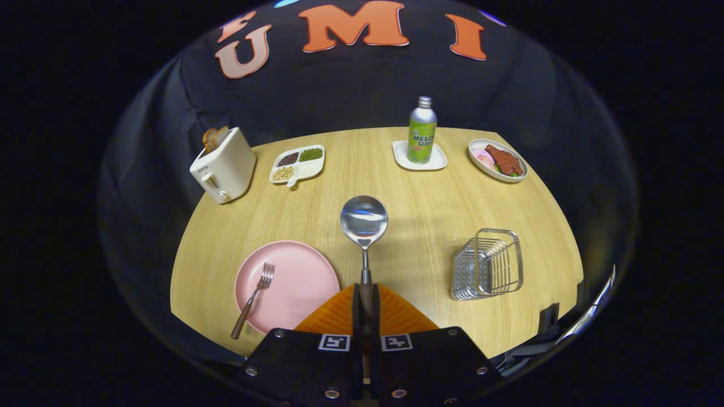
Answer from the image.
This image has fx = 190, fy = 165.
How big is the depth gap between the spot at [373, 191] and the pink plate at [294, 294]?
(A) 104 mm
(B) 147 mm
(C) 74 mm
(D) 207 mm
-> (B) 147 mm
How big is the depth gap between the white toaster at [223, 165] and the fork at [253, 299]?
(A) 467 mm
(B) 217 mm
(C) 100 mm
(D) 47 mm
-> (C) 100 mm
How big is the depth gap between the green soda bottle at [422, 131] and the spot at [356, 258]?
(A) 54 mm
(B) 99 mm
-> (A) 54 mm
Which has more distance from the camera: the spot at [443, 190] or the spot at [280, 309]?
(A) the spot at [443, 190]
(B) the spot at [280, 309]
-> (A) the spot at [443, 190]
The spot at [275, 109] is further than the spot at [307, 295] by how much?
(A) 1773 mm
(B) 322 mm
(C) 568 mm
(D) 1004 mm
-> (B) 322 mm
Find the distance between the spot at [429, 298] and the camera.
(A) 254 mm
(B) 126 mm
-> (A) 254 mm
Between the pink plate at [294, 294] and the green soda bottle at [422, 131], what's the distance?
(A) 281 mm
(B) 458 mm
(C) 1217 mm
(D) 747 mm
-> (B) 458 mm
